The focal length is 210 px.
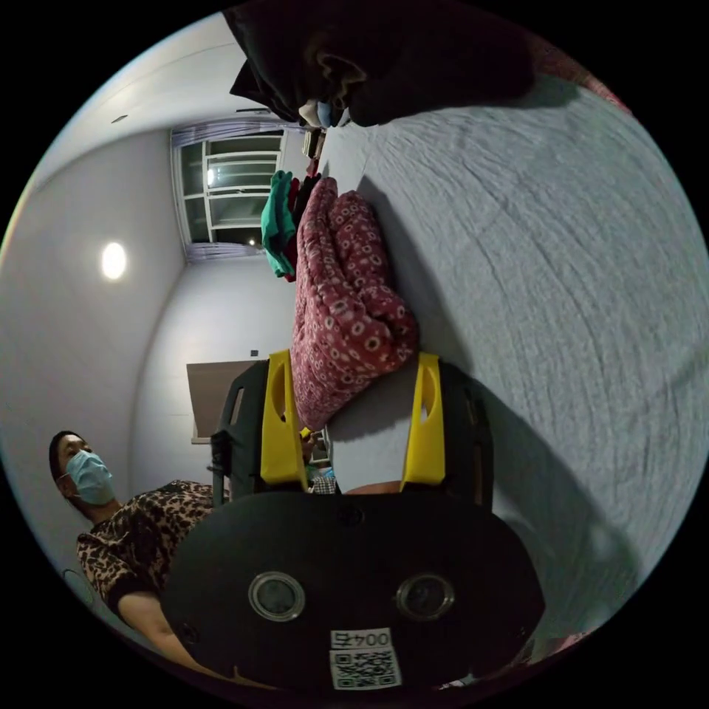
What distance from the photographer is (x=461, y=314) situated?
0.382ft

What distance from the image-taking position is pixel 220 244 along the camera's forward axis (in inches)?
113.62

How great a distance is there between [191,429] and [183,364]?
89.2 centimetres

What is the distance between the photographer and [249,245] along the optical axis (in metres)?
3.11

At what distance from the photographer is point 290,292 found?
3083 mm

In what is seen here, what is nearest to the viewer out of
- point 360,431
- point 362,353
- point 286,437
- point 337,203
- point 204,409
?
point 286,437

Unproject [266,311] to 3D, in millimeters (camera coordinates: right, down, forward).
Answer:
(-1344, -760, 2874)

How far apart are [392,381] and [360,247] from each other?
0.13 meters

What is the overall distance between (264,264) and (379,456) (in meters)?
3.97

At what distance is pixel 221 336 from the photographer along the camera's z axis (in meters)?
2.53

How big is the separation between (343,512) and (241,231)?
4195 millimetres

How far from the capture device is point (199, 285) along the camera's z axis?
9.169ft

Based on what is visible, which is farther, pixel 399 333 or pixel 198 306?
pixel 198 306

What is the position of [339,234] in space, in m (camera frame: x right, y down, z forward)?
(-0.018, -0.130, 0.188)

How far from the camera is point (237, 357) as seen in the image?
2.45 metres

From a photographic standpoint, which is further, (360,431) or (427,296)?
(360,431)

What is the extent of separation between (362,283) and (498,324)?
109 millimetres

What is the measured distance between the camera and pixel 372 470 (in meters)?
0.27

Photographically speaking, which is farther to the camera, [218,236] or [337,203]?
[218,236]

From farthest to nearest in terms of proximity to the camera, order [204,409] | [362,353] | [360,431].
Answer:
1. [204,409]
2. [360,431]
3. [362,353]

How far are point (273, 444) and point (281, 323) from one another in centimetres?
300.6

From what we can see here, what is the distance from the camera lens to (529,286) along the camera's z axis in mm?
72

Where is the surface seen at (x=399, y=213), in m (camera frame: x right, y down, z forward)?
(0.041, -0.143, 0.167)
